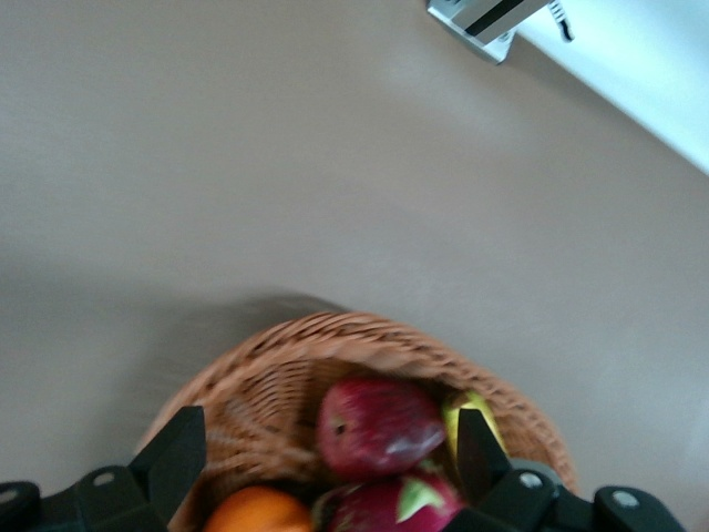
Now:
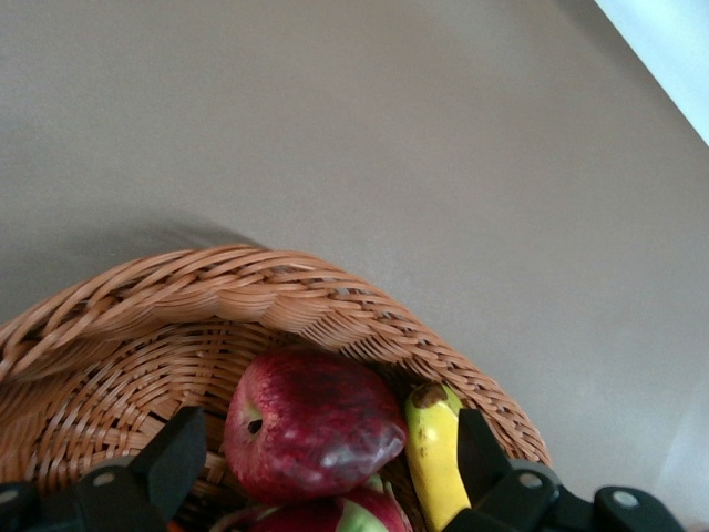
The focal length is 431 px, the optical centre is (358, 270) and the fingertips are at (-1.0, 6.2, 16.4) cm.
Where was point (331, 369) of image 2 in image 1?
[387, 388]
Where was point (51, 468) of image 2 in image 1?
[207, 467]
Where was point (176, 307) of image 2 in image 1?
[284, 357]
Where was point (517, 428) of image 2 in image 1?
[531, 420]
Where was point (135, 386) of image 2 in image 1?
[256, 408]
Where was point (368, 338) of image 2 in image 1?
[410, 363]
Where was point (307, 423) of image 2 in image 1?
[375, 425]
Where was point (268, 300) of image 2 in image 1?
[340, 346]
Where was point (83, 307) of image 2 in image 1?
[234, 364]
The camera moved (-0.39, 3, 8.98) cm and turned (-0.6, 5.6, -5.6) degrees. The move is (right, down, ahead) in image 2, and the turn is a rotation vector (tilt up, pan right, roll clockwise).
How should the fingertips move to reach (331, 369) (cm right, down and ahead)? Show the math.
Same point in image 1: (387, 388)
Lens distortion: small
Corrected for the turn = (387, 388) rotated by (0.6, -5.6, 5.6) degrees = (333, 383)
Parallax in y = 383 - 369 = 14 px
Pixels from centre = 383 - 270 = 113 px
Depth = (focal length · move down - pixels from centre · move ahead) / parallax = (431 · 3 - 113 · 8.98) / 14 = (1293 - 1014.74) / 14 = 278.26 / 14 = 19.9 cm
Right of the camera = (x - centre x) · depth / focal length = (331 - 358) · 19.9 / 431 = -1.2 cm
Down from the camera = (y - centre y) · depth / focal length = (369 - 270) · 19.9 / 431 = 4.6 cm
Offset = (right, down, depth) - fingertips = (-1.2, 4.6, 19.9) - (-1.0, 6.2, 16.4) = (-0.2, -1.6, 3.5) cm
If I closed now, would that point be between the fingertips? no
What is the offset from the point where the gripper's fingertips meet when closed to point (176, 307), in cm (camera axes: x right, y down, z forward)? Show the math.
Same point in image 1: (284, 357)
Lens distortion: small
Corrected for the turn = (284, 357) rotated by (0.6, -5.6, 5.6) degrees = (232, 344)
Parallax in x = 232 - 176 = 56 px
Pixels from centre = 232 - 358 = -126 px
Depth = (focal length · move right - pixels from centre · move ahead) / parallax = (431 · (-0.39) - (-126) · 8.98) / 56 = (-168.09 - (-1131.48)) / 56 = 963.39 / 56 = 17.2 cm
Right of the camera = (x - centre x) · depth / focal length = (176 - 358) · 17.2 / 431 = -7.3 cm
Down from the camera = (y - centre y) · depth / focal length = (307 - 270) · 17.2 / 431 = 1.5 cm
Offset = (right, down, depth) - fingertips = (-7.3, 1.5, 17.2) - (-1.0, 6.2, 16.4) = (-6.3, -4.7, 0.8) cm
If I closed now, would that point be between the fingertips? no
